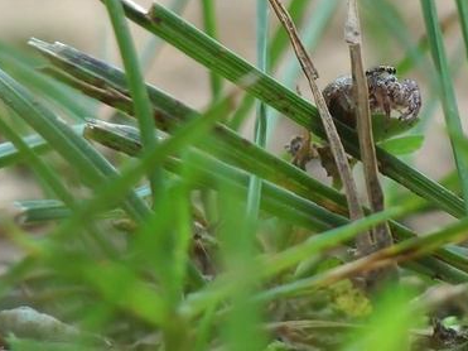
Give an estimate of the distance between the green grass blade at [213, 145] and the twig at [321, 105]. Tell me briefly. I get 0.7 cm.
